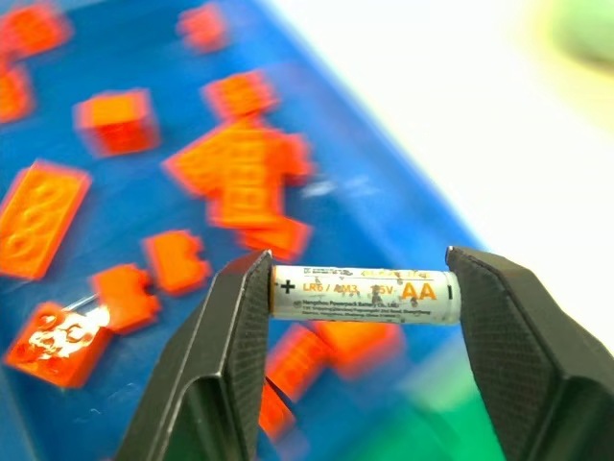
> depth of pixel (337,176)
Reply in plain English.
Its depth is about 23 centimeters.
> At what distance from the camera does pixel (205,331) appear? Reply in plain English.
Maybe 7 centimeters.
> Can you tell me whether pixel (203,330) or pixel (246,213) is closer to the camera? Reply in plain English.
The nearer one is pixel (203,330).
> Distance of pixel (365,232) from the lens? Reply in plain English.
Approximately 22 centimeters.
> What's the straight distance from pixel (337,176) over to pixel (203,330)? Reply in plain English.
Around 18 centimeters, point to point.
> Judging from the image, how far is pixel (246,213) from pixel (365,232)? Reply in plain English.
Close to 7 centimeters.
